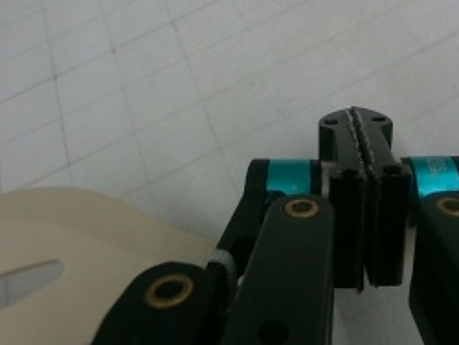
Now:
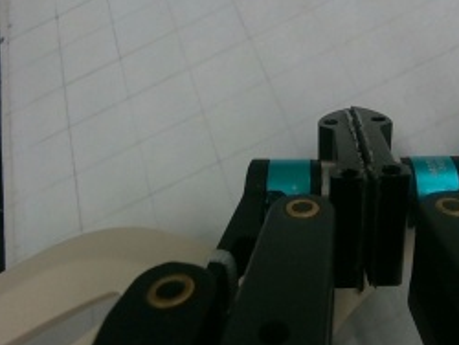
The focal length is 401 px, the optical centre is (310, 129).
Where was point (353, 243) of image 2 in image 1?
on the gripper
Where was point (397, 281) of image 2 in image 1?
on the gripper
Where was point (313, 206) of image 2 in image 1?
on the gripper
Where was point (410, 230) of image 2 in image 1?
on the gripper
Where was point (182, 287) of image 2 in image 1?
on the gripper
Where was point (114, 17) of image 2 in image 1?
[63, 110]
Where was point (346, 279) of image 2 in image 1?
on the gripper
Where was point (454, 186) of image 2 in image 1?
on the gripper
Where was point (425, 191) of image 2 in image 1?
on the gripper
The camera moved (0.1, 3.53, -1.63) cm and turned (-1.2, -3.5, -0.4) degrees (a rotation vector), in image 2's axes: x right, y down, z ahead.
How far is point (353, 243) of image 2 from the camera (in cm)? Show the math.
Same point in image 1: it moves with the camera, so can't triangulate
Depth by eye ≈ 7.3 cm
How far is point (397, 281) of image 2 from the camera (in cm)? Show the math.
Same point in image 1: it moves with the camera, so can't triangulate
Depth by eye ≈ 7.5 cm
